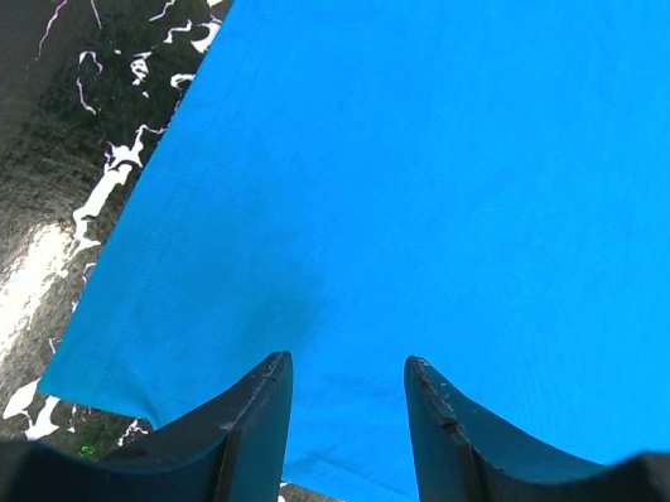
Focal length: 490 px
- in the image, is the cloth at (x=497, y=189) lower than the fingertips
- No.
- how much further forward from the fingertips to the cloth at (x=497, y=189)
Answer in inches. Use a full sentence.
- The forward offset of the cloth at (x=497, y=189) from the gripper's fingertips along the gripper's axis is 5.2 in.
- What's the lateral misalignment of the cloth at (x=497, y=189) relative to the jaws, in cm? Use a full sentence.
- The horizontal offset in the image from the tool tip to the cloth at (x=497, y=189) is 7.5 cm to the right.
